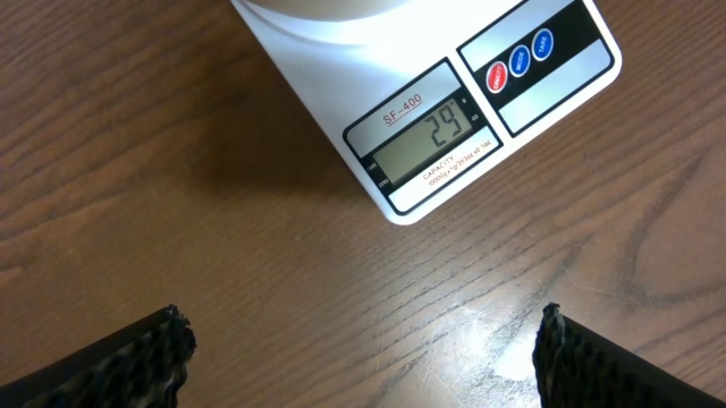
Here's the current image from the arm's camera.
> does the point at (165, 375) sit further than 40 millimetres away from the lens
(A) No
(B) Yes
(B) Yes
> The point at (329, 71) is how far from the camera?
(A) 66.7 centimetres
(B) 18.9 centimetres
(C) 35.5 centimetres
(B) 18.9 centimetres
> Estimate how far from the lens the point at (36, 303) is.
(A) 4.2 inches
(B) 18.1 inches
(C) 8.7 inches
(C) 8.7 inches
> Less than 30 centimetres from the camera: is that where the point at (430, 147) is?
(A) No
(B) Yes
(B) Yes
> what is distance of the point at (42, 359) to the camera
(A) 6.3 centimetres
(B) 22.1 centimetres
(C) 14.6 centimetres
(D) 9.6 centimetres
(B) 22.1 centimetres
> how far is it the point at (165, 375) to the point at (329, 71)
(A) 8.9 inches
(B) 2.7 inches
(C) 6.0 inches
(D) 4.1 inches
(C) 6.0 inches
